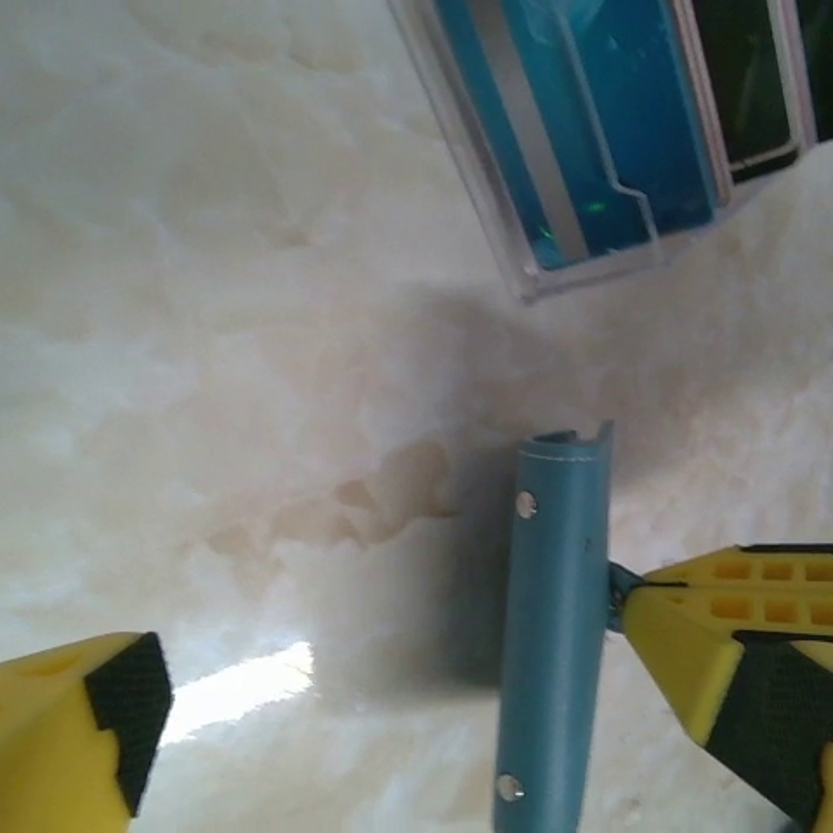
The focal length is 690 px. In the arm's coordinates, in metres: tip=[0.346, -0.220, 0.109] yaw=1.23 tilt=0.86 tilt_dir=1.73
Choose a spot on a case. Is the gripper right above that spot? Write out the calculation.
Case: pixel (518, 261)
Going straight down, the gripper lands at: (185, 544)
Offset right in the image ≈ 0.109 m
Offset up in the image ≈ 0.076 m
Image right, in the arm's axes = (cos(yaw), sin(yaw)) = (cos(1.23), sin(1.23)) = (0.334, 0.942)
Image up, in the arm's axes = (-sin(yaw), cos(yaw)) = (-0.942, 0.334)
Move = offset right × image right + offset up × image up = 0.109 × (0.334, 0.942) + 0.076 × (-0.942, 0.334) = (-0.035, 0.128) m
Target = tip + move = (0.346, -0.220) + (-0.035, 0.128) = (0.311, -0.092) m
Distance to move = √((-0.035)² + 0.128²) = 0.133 m
Lined up (within 0.02 m)? 0.133 ≥ 0.02, so no
